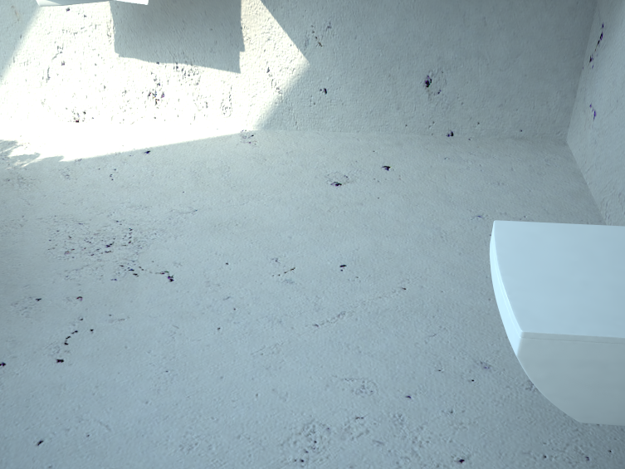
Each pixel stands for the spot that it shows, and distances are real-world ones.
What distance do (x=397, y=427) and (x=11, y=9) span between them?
1772 millimetres

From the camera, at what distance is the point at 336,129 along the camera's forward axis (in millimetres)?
2431

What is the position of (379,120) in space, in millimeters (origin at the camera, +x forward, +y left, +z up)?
(2401, -218, 370)

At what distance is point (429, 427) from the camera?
140 cm

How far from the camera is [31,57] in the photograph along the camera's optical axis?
7.75 feet

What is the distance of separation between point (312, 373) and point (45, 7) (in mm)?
1504

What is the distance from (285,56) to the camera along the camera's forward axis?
2.30 metres

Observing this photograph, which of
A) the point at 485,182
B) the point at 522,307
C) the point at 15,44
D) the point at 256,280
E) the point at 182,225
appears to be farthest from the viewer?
the point at 15,44

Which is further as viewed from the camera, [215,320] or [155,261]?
[155,261]

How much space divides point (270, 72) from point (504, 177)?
2.60 feet

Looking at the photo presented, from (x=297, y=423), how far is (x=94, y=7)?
4.96ft

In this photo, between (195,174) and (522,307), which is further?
(195,174)

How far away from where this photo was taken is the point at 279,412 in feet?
4.66

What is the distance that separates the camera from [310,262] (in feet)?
5.99

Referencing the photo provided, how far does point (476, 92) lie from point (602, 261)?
4.15 feet

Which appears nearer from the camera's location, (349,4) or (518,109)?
(349,4)

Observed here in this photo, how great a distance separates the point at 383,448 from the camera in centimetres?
135

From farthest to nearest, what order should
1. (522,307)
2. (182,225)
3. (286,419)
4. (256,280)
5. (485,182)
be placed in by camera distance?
(485,182) > (182,225) > (256,280) > (286,419) > (522,307)

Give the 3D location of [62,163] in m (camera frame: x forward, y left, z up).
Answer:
(2.24, 0.77, 0.22)

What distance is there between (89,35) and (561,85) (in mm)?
1487

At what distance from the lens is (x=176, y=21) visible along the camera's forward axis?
2263 mm

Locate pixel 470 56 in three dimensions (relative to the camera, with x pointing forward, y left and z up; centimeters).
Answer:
(226, -48, 54)

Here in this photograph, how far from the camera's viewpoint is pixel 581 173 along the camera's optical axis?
2.22 metres
